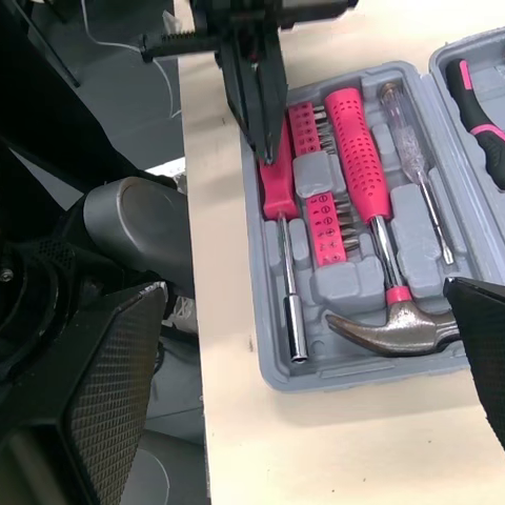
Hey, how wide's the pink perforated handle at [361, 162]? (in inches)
0.8 in
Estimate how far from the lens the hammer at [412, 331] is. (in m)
0.196 m
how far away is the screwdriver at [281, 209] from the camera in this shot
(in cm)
24.2 cm
